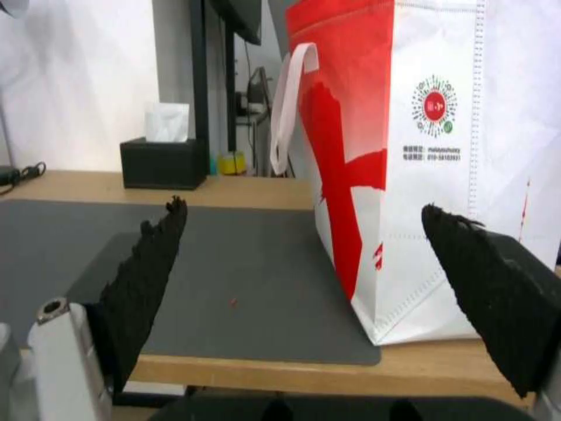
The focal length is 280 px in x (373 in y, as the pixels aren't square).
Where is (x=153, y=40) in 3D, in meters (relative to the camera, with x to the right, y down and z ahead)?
(-0.387, -0.394, 0.861)

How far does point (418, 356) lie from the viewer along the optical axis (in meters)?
0.321

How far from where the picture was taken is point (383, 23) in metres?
0.273

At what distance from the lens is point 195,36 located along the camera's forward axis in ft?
3.179

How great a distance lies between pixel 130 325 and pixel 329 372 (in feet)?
0.871

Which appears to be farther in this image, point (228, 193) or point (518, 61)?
point (228, 193)

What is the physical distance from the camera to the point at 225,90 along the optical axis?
1520mm

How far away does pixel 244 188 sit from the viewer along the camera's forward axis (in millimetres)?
814

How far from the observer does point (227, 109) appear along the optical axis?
5.027ft

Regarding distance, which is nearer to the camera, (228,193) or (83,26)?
(228,193)

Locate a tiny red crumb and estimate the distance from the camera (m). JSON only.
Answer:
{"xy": [233, 303], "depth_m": 0.389}

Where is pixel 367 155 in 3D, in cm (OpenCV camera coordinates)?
(9.2, -4.4, 29.7)

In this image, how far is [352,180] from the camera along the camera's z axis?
12.29 inches

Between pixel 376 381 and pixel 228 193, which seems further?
pixel 228 193

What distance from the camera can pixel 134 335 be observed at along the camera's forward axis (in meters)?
0.083

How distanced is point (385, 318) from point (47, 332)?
0.313m

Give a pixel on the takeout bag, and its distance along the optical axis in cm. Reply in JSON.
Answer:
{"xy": [437, 175], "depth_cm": 28.7}

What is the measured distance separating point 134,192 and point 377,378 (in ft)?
2.290

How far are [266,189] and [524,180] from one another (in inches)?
23.43
